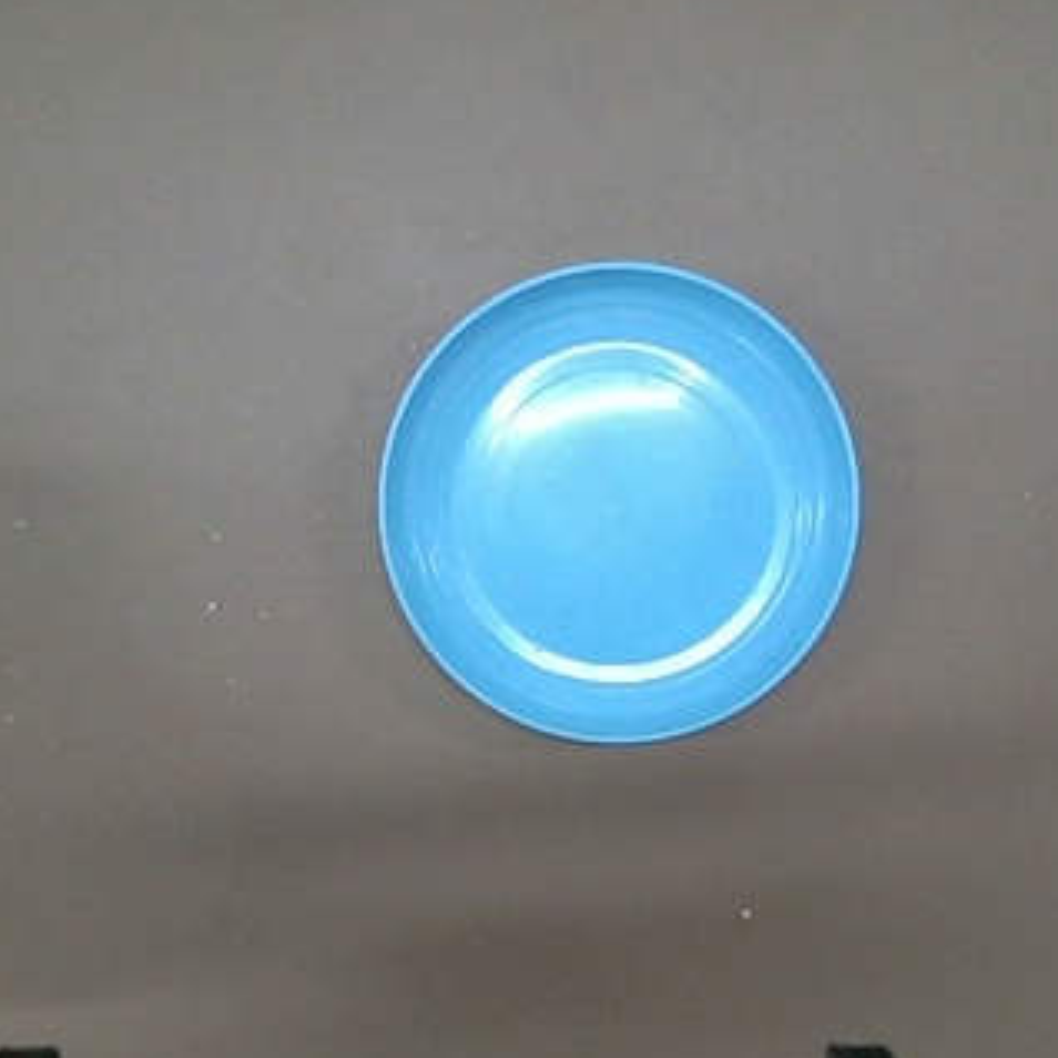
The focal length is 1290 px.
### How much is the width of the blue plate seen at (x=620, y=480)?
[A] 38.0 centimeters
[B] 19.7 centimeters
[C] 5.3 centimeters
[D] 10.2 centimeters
[B]

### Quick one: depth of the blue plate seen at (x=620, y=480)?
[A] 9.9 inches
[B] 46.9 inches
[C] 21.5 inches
[C]

